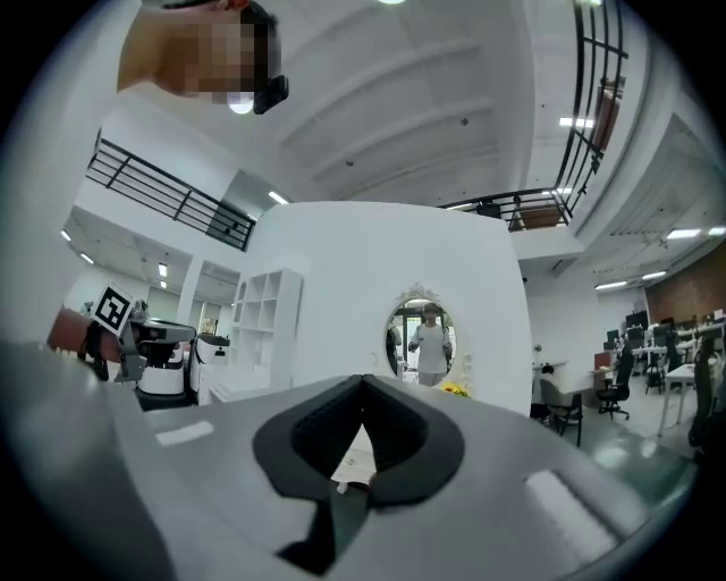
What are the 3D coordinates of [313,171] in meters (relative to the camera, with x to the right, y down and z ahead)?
(-1.487, -3.524, 4.444)

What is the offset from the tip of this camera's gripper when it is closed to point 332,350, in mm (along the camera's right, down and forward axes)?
(-243, 446, 1248)

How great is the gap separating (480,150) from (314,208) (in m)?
4.53

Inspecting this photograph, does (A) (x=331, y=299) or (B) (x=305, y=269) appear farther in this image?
(B) (x=305, y=269)

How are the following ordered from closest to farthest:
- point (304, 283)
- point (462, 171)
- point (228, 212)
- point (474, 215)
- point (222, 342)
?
point (474, 215) → point (304, 283) → point (222, 342) → point (228, 212) → point (462, 171)

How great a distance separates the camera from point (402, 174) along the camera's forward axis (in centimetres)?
428.6

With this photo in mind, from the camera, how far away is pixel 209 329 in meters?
3.39

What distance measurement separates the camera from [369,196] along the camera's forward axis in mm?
5113

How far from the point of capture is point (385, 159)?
394.5 centimetres

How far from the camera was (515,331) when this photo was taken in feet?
2.50

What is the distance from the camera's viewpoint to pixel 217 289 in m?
3.54

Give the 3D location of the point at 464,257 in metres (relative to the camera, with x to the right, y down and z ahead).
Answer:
(0.668, -0.215, 1.027)

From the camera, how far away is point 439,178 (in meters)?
4.24

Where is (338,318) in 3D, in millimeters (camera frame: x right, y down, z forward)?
(-207, 241, 1413)

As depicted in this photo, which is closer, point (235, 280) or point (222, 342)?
point (222, 342)

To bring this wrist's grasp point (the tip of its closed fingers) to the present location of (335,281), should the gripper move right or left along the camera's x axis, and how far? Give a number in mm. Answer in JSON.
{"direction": "left", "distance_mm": 251}

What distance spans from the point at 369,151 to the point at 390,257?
4154 millimetres

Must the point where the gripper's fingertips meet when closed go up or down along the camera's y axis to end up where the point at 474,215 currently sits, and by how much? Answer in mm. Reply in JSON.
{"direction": "up", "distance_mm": 603}

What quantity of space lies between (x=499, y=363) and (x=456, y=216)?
3.408ft

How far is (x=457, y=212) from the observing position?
3.765 ft

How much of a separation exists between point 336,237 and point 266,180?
3871 millimetres

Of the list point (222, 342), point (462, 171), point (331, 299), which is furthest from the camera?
point (462, 171)

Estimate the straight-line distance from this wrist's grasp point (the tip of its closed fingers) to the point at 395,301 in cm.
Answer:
105.0

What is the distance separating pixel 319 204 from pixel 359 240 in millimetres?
1133

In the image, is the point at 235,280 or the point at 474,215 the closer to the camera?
the point at 474,215

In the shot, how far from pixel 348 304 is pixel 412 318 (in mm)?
535

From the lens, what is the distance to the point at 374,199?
5.15 metres
